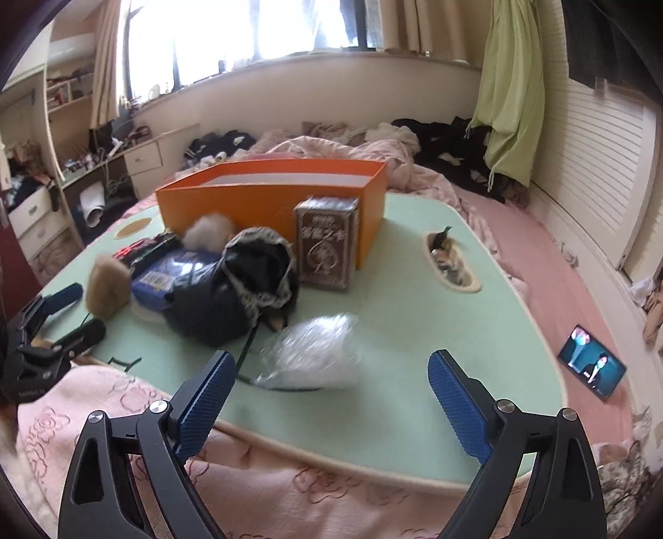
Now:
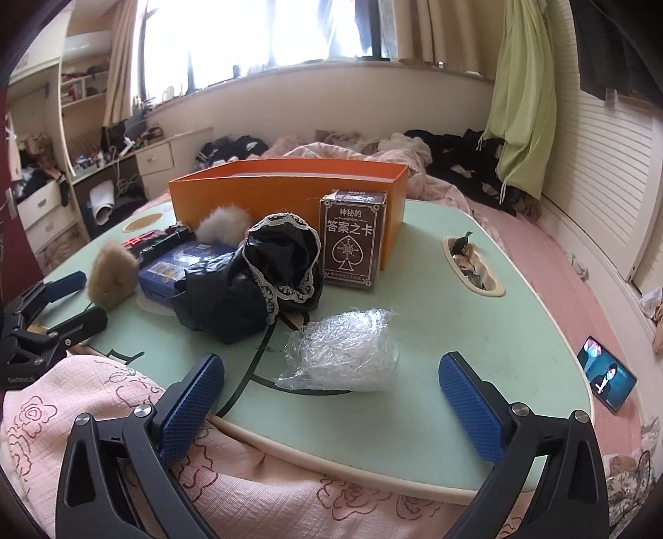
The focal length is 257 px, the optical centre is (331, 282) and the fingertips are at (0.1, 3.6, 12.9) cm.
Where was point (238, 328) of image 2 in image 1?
[223, 333]
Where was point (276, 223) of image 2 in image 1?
[249, 239]
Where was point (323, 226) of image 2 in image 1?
[298, 233]
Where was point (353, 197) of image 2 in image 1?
[325, 204]
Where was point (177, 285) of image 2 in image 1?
[166, 297]
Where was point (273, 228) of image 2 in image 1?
[247, 244]
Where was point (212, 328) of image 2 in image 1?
[200, 334]
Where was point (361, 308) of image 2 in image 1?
[330, 313]
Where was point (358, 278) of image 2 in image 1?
[333, 280]
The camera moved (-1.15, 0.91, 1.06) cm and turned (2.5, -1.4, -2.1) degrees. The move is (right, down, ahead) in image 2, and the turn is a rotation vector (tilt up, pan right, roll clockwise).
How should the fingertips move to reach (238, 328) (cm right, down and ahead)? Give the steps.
In image 1: (223, 333)
Lens distortion: too large to triangulate
Depth by eye ≈ 12.4 cm
Right of the camera ≈ -4.8 cm
Down from the camera ≈ 2.3 cm
Offset = (right, down, depth) - fingertips = (-4.8, 2.3, 12.4) - (0.1, 3.6, 12.9) = (-4.9, -1.3, -0.5) cm
Between the fingers? maybe
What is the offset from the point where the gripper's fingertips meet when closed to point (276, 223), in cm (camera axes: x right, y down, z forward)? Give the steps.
In image 1: (249, 239)
Lens distortion: small
Corrected for the turn = (249, 239) rotated by (-2.5, 1.4, 2.1) degrees = (258, 248)
Shift in y = 248 - 223 = 25 px
Pixels from centre = 248 - 282 = -34 px
Depth = (focal length * move down - pixels from centre * move ahead) / shift = (257 * 0.91 - (-34) * 1.06) / 25 = (233.87 - (-36.04)) / 25 = 269.91 / 25 = 10.8 cm
Right of the camera = (x - centre x) * depth / focal length = (276 - 331) * 10.8 / 257 = -2.3 cm
Down from the camera = (y - centre y) * depth / focal length = (223 - 282) * 10.8 / 257 = -2.5 cm
Offset = (right, down, depth) - fingertips = (-2.3, -2.5, 10.8) - (0.1, 3.6, 12.9) = (-2.4, -6.1, -2.1) cm
Between the fingers? no
